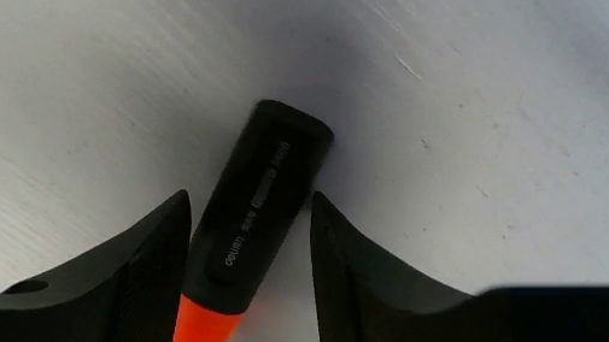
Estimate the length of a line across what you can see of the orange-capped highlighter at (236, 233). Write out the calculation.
True size: about 2.6 cm
Edge pixels: (202, 217), (277, 252)
Size in the image = sqrt((277 - 202)^2 + (252 - 217)^2) = 83 px
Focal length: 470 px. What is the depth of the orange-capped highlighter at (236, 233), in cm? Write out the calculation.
Depth = focal length * true size / size in the image = 470 * 2.6 / 83 = 14.7 cm
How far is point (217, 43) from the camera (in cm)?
12.9
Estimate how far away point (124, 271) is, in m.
0.086
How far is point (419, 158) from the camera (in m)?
0.136
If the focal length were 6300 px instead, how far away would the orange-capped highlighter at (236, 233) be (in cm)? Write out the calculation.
Depth = focal length * true size / size in the image = 6300 * 2.6 / 83 = 197.3 cm
